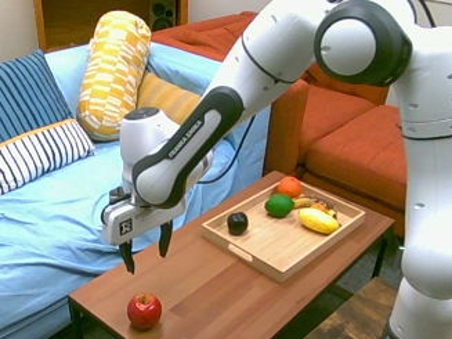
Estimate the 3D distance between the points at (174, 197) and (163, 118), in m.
0.166
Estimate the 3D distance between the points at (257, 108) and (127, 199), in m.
0.343
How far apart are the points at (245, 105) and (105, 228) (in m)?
0.395
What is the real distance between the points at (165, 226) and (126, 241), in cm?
10.3
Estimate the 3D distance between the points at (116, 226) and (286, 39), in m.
0.479
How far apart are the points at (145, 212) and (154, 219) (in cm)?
3.0
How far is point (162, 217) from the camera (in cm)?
115.5
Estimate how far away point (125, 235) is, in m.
1.103
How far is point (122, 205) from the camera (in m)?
1.080
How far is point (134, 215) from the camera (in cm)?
110.1
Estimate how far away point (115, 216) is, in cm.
106.4
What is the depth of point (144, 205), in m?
1.096
